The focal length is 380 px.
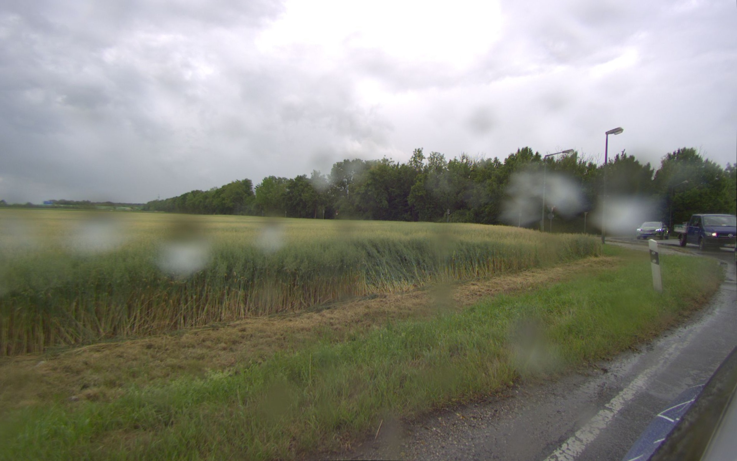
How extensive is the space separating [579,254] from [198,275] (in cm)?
1384

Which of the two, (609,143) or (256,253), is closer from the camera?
(256,253)

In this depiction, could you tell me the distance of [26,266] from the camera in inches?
188

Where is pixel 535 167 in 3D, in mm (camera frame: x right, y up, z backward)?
(24402, 8022, -54115)

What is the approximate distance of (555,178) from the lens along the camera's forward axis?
178 feet

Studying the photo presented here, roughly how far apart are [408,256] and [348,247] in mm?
2565

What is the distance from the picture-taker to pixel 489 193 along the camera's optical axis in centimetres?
5940

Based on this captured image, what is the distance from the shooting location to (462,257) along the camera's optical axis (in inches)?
424

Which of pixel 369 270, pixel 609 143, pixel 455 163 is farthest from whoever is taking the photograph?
pixel 455 163

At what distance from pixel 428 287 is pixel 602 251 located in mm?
11294

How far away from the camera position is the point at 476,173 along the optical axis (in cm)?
6921

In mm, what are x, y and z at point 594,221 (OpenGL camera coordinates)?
(31341, 612, -51865)

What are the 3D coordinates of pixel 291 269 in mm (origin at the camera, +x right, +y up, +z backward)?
(-1241, -708, -6527)

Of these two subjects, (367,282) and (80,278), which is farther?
(367,282)

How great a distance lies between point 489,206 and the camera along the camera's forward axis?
5699 cm

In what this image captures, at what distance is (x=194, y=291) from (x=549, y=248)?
12.1m

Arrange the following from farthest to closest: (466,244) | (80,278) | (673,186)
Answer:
(673,186) > (466,244) > (80,278)

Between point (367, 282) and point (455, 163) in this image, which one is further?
point (455, 163)

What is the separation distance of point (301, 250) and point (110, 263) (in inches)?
123

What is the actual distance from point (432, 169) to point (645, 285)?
6828 centimetres

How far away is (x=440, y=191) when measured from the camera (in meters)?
64.8

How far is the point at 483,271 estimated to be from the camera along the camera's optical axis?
10701 millimetres

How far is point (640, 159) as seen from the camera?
161 ft
